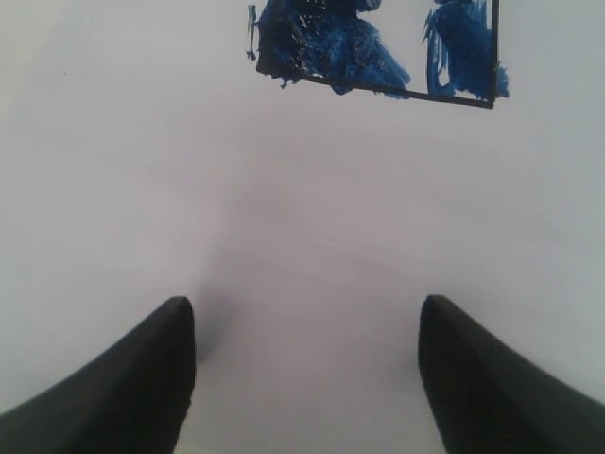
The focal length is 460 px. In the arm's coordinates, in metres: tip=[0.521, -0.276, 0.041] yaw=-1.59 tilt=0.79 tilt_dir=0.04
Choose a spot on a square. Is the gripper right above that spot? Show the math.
Square: pixel (378, 52)
Where the gripper would land: (308, 336)
Gap right in the picture ≈ 0.024 m
Gap up in the picture ≈ 0.093 m
Picture right, in the arm's axes = (cos(yaw), sin(yaw)) = (cos(-1.59), sin(-1.59)) = (-0.019, -1.000)
Picture up, in the arm's axes = (-sin(yaw), cos(yaw)) = (1.000, -0.019)
Move = gap right · picture right + gap up · picture up = 0.024 · (-0.019, -1.000) + 0.093 · (1.000, -0.019) = (0.093, -0.026) m
Goal = tip + move = (0.521, -0.276) + (0.093, -0.026) = (0.614, -0.302) m
Length of the move = √(0.093² + (-0.026)²) = 0.097 m
Lined up (within 0.02 m)? 0.097 ≥ 0.02, so no
